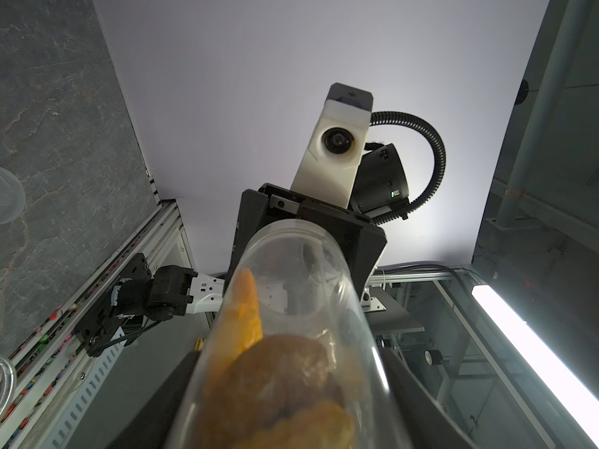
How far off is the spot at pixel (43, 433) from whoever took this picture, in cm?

31.5

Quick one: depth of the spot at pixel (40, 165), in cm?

32.4

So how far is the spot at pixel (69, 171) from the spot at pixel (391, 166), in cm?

46.5

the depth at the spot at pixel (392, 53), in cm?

57.8

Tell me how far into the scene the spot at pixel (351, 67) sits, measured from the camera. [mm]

585

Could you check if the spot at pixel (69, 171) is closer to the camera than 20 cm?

No

